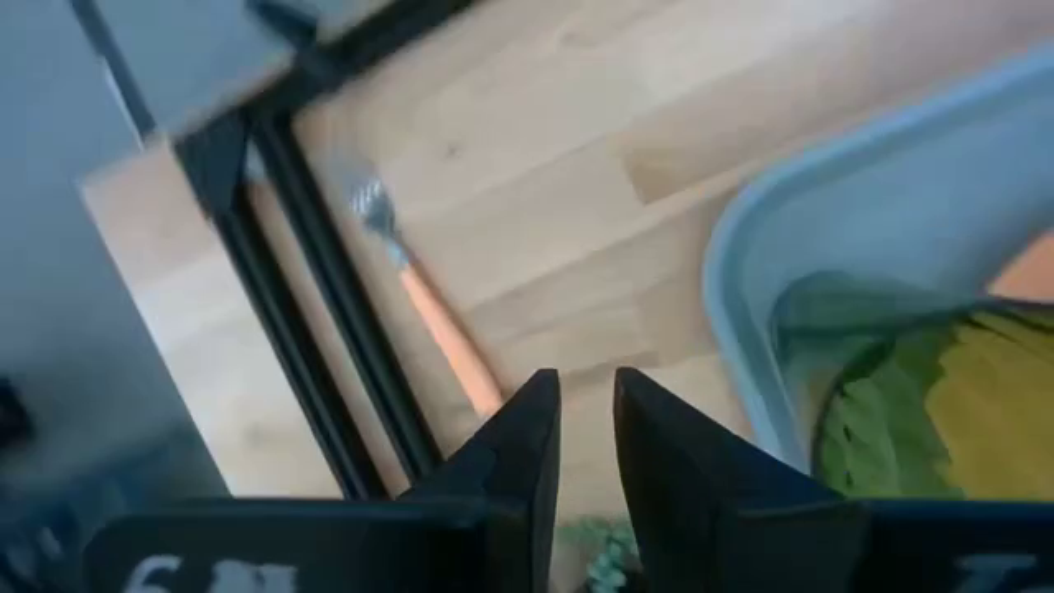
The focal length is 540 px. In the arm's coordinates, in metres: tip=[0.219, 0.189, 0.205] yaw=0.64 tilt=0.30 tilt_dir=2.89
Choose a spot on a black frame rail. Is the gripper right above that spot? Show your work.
Black frame rail: at (331, 63)
Going straight down, the gripper lands at: (618, 291)
Gap right in the picture ≈ -0.165 m
Gap up in the picture ≈ 0.133 m
Picture right, in the arm's axes = (cos(yaw), sin(yaw)) = (cos(0.64), sin(0.64)) = (0.802, 0.597)
Picture up, in the arm's axes = (-sin(yaw), cos(yaw)) = (-0.597, 0.802)
Move = gap right × picture right + gap up × picture up = -0.165 × (0.802, 0.597) + 0.133 × (-0.597, 0.802) = (-0.212, 0.008) m
New position = tip + move = (0.219, 0.189) + (-0.212, 0.008) = (0.007, 0.197) m
Distance to move = √((-0.212)² + 0.008²) = 0.212 m
Lined up (within 0.02 m)? 0.212 ≥ 0.02, so no
